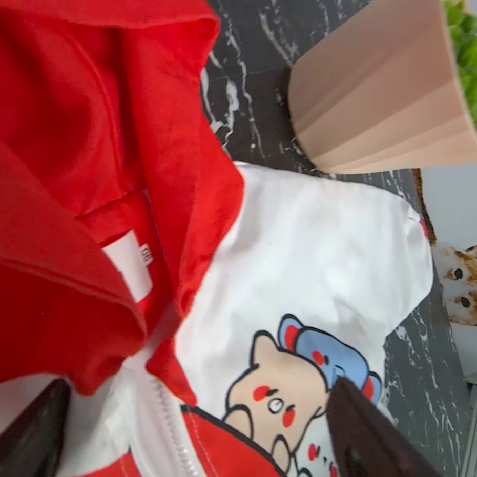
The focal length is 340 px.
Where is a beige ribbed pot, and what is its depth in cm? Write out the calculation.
Location: (379, 113)
Edges: (288, 100), (454, 61)
Span in pixels = √((454 − 288)² + (100 − 61)²) = 171 px
Physical span ≈ 11.6 cm
Depth = focal length × physical span ÷ span in pixels = 340 × 11.6 ÷ 171 = 23.1 cm
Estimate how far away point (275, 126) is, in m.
0.28
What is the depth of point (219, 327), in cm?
19.3
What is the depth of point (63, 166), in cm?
14.2
